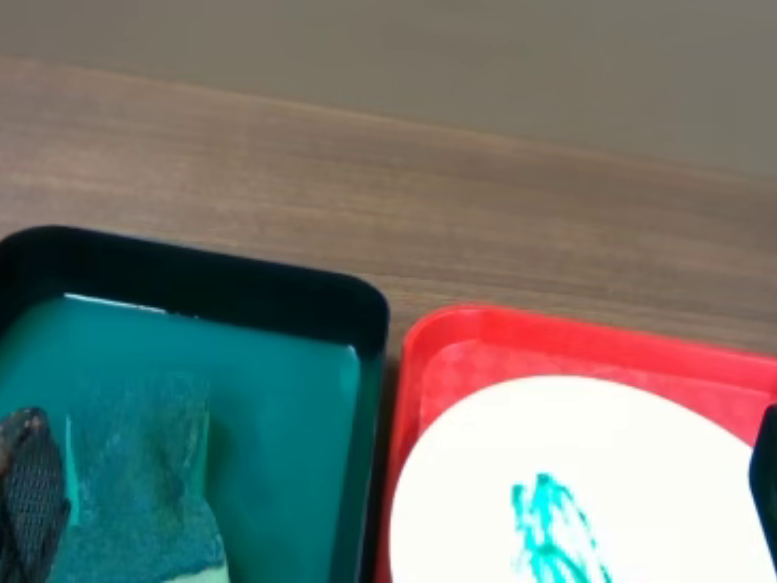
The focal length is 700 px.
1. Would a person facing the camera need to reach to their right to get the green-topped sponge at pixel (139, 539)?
yes
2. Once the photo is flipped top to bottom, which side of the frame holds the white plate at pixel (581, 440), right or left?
right
